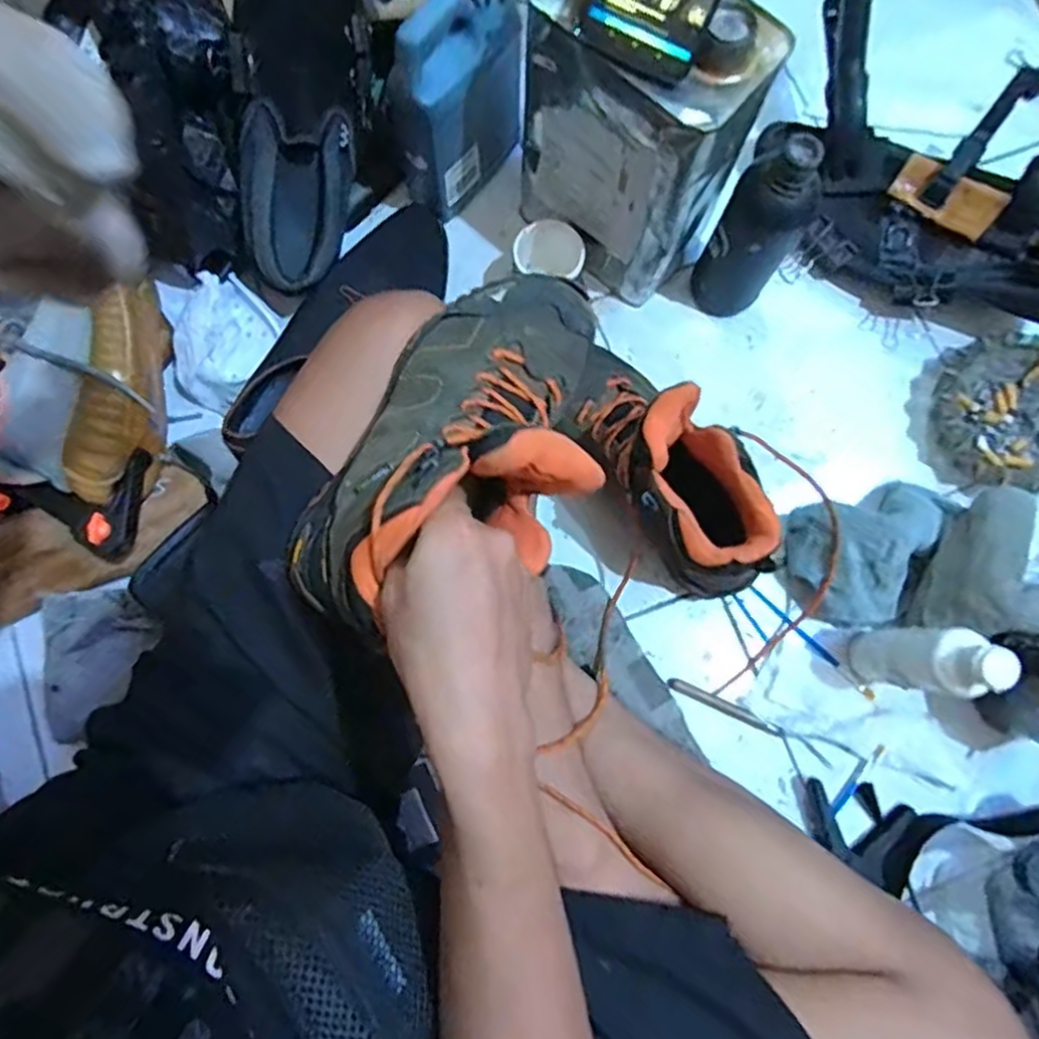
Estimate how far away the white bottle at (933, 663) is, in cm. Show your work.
Opposite edges: (845, 645), (1020, 673)
Physical size ~ 13.7 cm
Apparent size = sqrt((1020 - 845)**2 + (673 - 645)**2) = 177 px
Focal length ~ 680 px
Depth = focal length * physical size / apparent size = 680 * 13.7 / 177 = 52.6 cm
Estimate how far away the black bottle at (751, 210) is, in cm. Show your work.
Opposite edges: (807, 129), (713, 317)
Physical size ~ 18.2 cm
Apparent size = sqrt((807 - 713)**2 + (317 - 129)**2) = 210 px
Depth = focal length * physical size / apparent size = 680 * 18.2 / 210 = 58.9 cm
